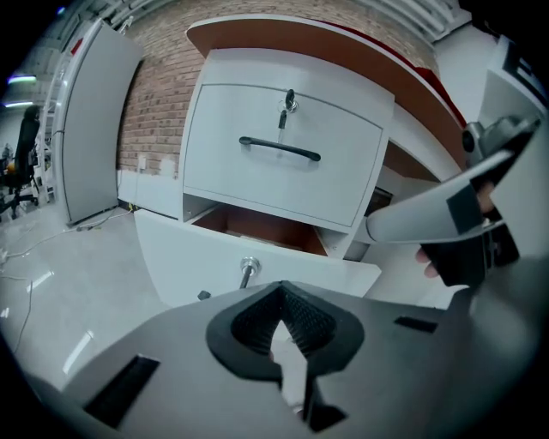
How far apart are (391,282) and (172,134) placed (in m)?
1.485

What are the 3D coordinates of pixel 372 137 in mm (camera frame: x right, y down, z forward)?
(149, -129, 154)

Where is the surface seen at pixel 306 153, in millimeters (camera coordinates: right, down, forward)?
(40, -89, 158)

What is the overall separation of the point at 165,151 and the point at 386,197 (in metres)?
1.508

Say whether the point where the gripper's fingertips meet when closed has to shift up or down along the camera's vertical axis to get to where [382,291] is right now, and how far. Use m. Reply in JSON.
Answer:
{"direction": "down", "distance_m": 0.291}

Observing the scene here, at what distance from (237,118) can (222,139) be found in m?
0.037

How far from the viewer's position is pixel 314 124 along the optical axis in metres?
0.155

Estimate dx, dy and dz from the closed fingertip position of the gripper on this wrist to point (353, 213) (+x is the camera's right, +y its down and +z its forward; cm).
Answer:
(12.1, -6.3, 8.8)

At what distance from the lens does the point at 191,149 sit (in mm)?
170

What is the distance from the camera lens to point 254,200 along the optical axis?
197 mm

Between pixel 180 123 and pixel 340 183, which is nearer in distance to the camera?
pixel 340 183

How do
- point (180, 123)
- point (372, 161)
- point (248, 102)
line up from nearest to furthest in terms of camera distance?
point (248, 102) → point (372, 161) → point (180, 123)

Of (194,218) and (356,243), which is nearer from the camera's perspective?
(194,218)

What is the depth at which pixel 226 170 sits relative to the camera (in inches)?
7.15

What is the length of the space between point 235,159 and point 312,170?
11.4cm

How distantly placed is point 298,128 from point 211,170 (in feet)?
0.473

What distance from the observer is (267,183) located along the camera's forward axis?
187 mm

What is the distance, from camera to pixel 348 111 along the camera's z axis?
0.143m

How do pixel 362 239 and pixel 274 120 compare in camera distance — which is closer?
pixel 274 120

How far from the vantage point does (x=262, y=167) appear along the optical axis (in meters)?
0.179

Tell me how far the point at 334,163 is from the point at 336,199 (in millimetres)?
55

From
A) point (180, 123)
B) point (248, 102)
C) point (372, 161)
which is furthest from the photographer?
point (180, 123)

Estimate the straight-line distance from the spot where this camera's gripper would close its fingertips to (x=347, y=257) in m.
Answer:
0.924

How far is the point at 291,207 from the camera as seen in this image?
0.199 m

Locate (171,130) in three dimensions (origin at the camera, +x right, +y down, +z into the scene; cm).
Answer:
(-69.5, -58.8, 60.8)

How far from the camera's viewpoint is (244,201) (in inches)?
7.80

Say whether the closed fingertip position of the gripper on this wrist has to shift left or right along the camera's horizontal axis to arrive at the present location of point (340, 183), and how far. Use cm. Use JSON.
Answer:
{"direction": "right", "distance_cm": 8.9}
